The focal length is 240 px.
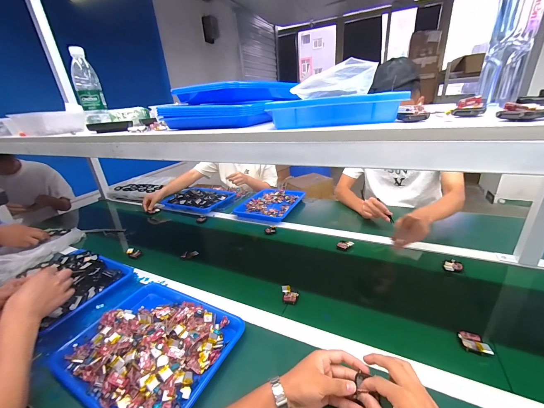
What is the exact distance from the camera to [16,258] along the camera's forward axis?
0.76 meters

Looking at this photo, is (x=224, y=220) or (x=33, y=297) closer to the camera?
(x=33, y=297)

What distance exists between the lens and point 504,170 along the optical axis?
0.927 feet

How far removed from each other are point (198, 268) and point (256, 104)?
0.63 meters

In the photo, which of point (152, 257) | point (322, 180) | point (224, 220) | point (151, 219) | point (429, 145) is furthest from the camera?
point (322, 180)

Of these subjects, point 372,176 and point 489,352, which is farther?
point 372,176

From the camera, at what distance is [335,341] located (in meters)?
0.52

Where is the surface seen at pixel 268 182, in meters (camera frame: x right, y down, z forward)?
(-0.020, -0.124, 1.351)

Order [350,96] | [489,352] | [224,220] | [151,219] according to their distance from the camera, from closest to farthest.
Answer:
[350,96] < [489,352] < [224,220] < [151,219]

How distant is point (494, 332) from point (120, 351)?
1015 millimetres

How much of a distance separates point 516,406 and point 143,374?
1.999 ft

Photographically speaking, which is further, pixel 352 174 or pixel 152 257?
pixel 352 174

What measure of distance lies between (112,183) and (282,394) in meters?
1.39

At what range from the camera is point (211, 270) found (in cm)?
87.3

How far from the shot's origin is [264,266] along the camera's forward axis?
143.6 cm

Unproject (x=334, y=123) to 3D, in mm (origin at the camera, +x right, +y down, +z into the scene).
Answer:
(101, -131, 386)

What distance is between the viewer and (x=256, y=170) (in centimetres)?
133.2

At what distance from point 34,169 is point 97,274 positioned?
1126mm

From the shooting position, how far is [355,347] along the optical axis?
509 mm

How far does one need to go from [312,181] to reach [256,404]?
246.4cm

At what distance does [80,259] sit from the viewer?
2.431 feet

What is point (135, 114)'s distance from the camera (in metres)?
0.85

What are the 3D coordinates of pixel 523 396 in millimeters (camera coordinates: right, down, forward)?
(398, 305, 376)
